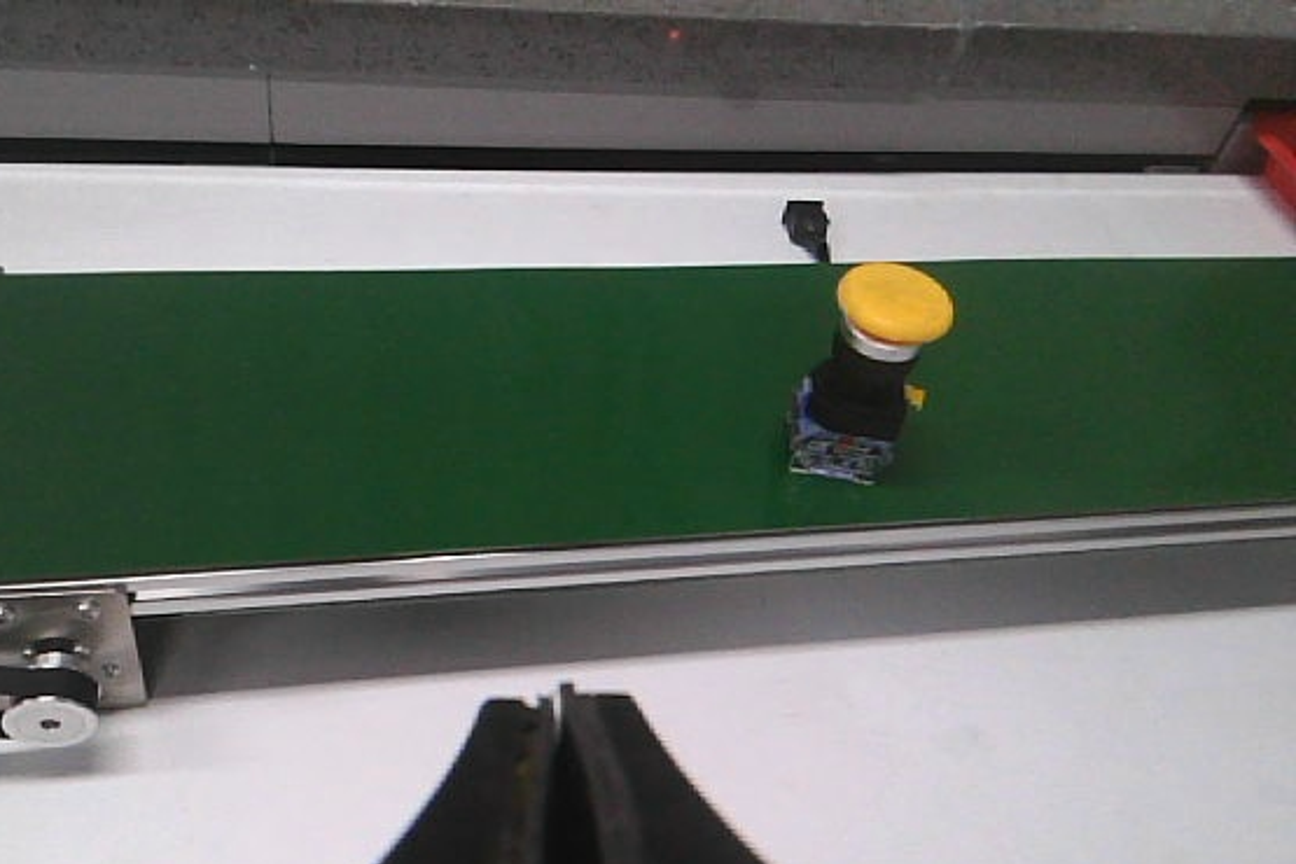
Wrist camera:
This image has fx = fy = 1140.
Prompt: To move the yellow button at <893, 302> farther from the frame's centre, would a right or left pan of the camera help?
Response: left

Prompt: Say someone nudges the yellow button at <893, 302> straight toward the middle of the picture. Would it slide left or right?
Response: left

